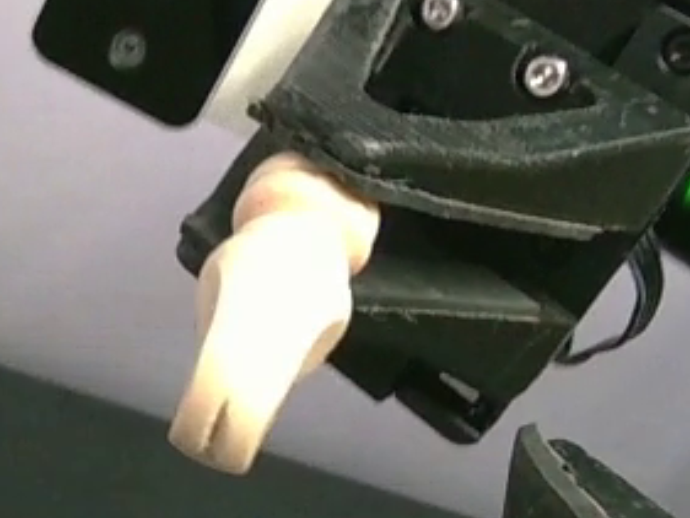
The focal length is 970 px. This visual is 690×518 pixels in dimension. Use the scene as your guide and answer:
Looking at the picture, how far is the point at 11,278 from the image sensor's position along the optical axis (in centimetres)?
87.3

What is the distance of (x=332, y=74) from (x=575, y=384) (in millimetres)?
664

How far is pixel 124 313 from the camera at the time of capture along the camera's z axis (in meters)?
0.849

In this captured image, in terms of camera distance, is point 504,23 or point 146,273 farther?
point 146,273

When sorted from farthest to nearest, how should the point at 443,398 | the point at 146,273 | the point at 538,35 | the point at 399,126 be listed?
the point at 146,273, the point at 443,398, the point at 538,35, the point at 399,126

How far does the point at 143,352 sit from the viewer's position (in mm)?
854

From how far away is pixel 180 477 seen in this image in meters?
0.734

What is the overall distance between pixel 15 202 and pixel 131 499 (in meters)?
0.304

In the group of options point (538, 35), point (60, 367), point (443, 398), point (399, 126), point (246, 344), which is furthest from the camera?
point (60, 367)

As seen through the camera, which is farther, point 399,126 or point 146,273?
point 146,273

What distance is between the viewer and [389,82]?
16.6 cm

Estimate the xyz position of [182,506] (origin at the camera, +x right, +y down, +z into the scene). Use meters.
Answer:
(-0.118, 0.177, 0.704)

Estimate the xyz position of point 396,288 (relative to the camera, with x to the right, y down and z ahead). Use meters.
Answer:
(0.007, 0.004, 0.137)

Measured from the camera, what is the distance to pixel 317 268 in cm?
11.4

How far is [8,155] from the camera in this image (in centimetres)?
83.6

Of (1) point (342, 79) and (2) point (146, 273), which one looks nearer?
(1) point (342, 79)

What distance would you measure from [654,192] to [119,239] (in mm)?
715

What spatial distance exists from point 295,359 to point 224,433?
0.011 metres

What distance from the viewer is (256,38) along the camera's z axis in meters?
0.201

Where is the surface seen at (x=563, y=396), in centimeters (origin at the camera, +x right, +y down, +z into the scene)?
(16.3, 10.2, 76.4)

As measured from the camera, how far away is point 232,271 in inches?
4.37

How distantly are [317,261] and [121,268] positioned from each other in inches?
29.44

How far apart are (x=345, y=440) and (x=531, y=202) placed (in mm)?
701
